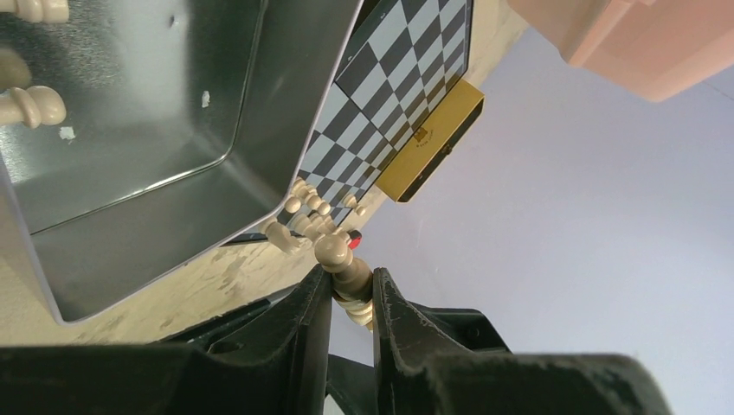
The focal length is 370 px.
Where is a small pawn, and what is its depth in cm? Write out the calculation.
Location: (31, 105)
Edge pixels: (33, 86), (33, 128)
Apparent span = 128 − 86 = 42 px
True span ≈ 1.2 cm
Depth = focal length × true span / apparent span = 370 × 1.2 / 42 = 10.6 cm
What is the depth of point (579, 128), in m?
0.70
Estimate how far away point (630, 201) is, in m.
0.68
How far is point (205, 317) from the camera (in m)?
0.40
